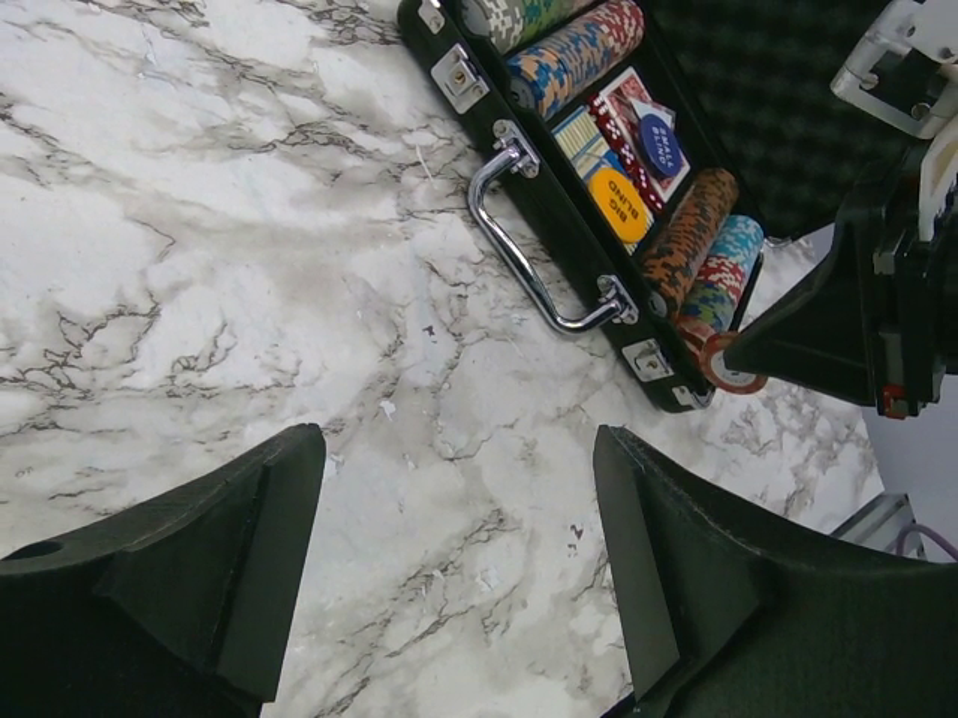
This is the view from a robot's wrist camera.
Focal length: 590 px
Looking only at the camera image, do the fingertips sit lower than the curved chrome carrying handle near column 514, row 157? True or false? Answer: True.
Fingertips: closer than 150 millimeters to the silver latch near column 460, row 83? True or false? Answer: False.
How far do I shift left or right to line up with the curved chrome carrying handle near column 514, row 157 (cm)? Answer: Right 2 centimeters.
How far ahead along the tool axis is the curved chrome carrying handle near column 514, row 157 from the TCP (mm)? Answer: 205 millimeters.
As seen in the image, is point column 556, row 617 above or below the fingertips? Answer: Below.
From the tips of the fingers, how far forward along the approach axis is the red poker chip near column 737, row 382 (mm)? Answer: 130 millimeters.
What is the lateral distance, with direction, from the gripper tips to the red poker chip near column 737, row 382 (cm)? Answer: Right 15 centimeters.
